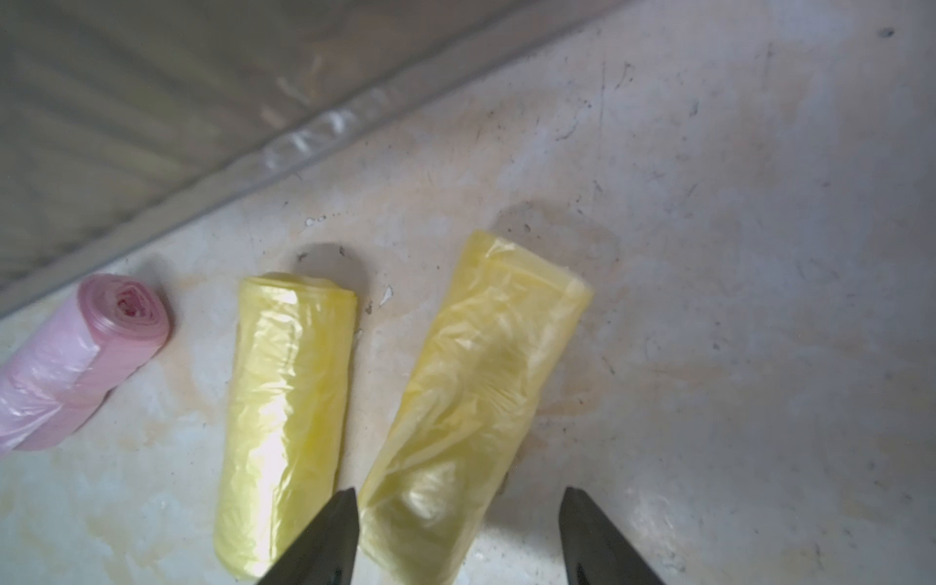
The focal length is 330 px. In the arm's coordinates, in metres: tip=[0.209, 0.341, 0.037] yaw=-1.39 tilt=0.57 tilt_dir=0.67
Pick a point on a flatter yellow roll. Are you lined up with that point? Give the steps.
Flatter yellow roll: at (476, 400)
Where the gripper would land: (464, 497)
Offset right in the picture ≈ 0.004 m
Offset up in the picture ≈ 0.027 m
Picture right, in the arm's axes = (cos(yaw), sin(yaw)) = (cos(-1.39), sin(-1.39)) = (0.180, -0.984)
Picture up, in the arm's axes = (-sin(yaw), cos(yaw)) = (0.984, 0.180)
Move = offset right * picture right + offset up * picture up = 0.004 * (0.180, -0.984) + 0.027 * (0.984, 0.180) = (0.027, 0.001) m
Goal = tip + move = (0.209, 0.341) + (0.027, 0.001) = (0.236, 0.342) m
Length of the move = sqrt(0.027^2 + 0.001^2) = 0.027 m
Lined up (within 0.02 m)? 0.027 >= 0.02, so no
